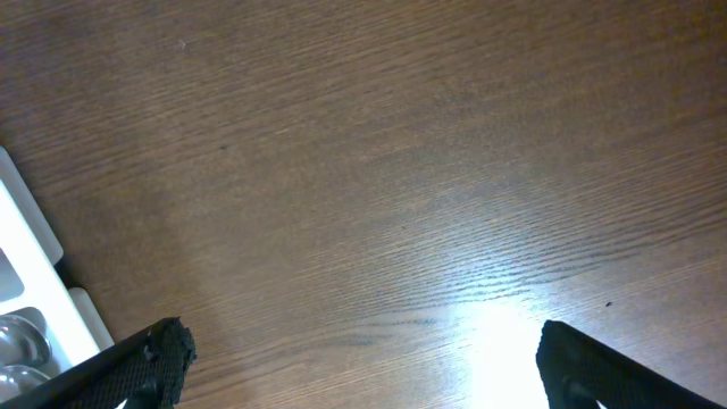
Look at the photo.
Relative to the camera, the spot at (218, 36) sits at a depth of 9.0 in.
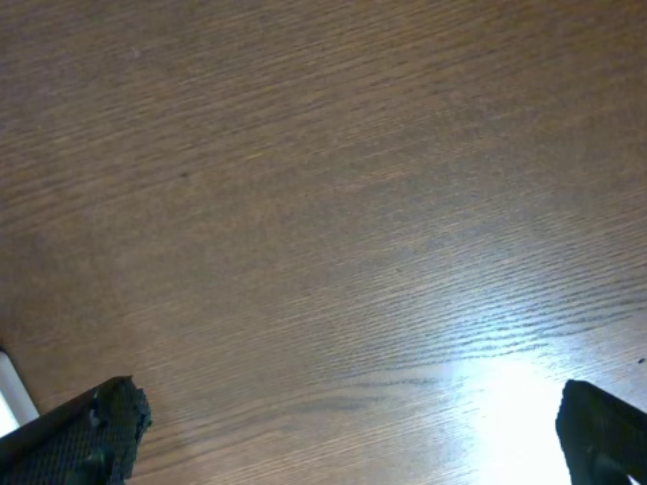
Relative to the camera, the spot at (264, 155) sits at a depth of 9.7 in.
